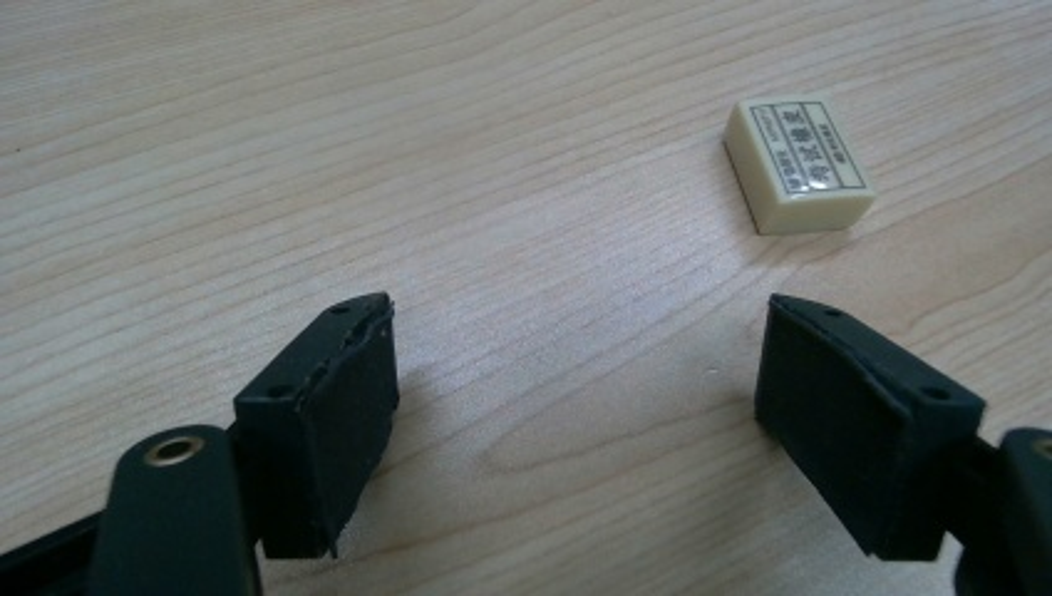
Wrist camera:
approx. length of the small white eraser near (802, 177)	3 centimetres
